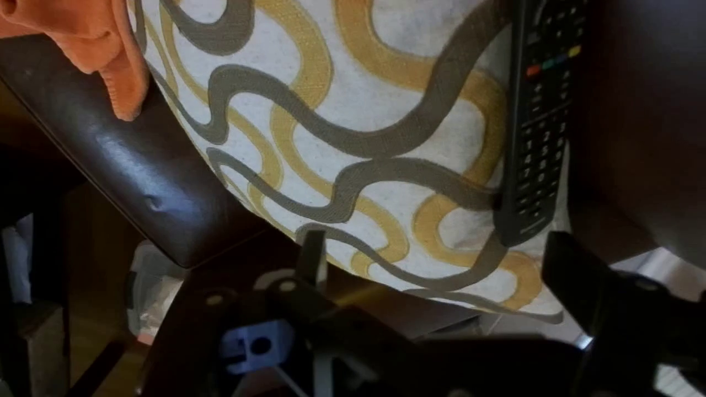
What is the true 3D distance from the spot at 308,33 to the spot at 407,20 in inches? No need to be exact. -> That's roughly 2 in.
How far back is the spot at 427,152 relative to the spot at 407,20, as seen by the camera in inches? No need to be exact. -> Looks like 2 in.
Distance of the spot at 268,339 relative to the spot at 427,152 in inches? No need to be exact. -> I'd say 7 in.
